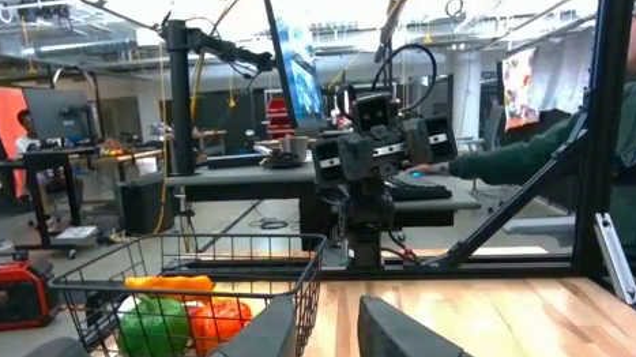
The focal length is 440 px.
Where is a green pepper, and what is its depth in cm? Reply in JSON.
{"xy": [151, 337], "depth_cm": 50.0}
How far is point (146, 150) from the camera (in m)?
4.04
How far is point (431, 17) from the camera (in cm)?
419.7
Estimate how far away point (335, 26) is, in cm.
405.5
